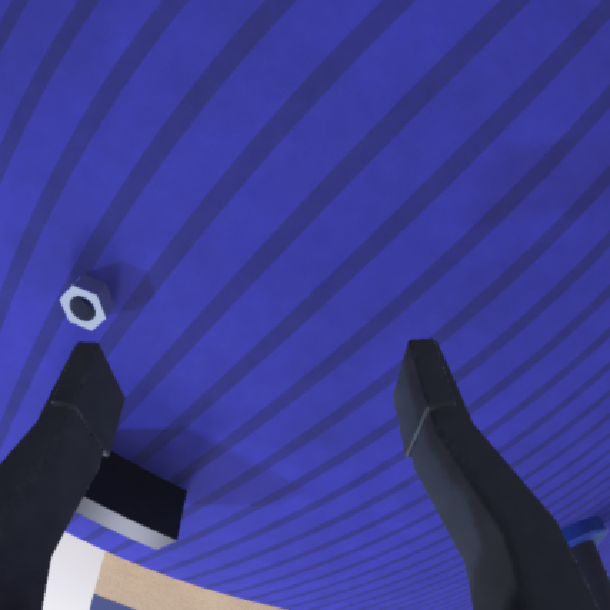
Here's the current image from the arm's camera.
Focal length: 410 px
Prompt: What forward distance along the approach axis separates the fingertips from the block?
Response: 1.3 cm

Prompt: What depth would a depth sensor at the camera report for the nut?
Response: 16.0 cm

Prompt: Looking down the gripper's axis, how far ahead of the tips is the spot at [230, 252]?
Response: 5.8 cm

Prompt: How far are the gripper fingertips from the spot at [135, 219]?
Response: 7.9 cm

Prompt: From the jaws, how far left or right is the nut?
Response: 7.8 cm left

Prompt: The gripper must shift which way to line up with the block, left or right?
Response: left

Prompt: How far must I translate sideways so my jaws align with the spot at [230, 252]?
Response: 1.1 cm left

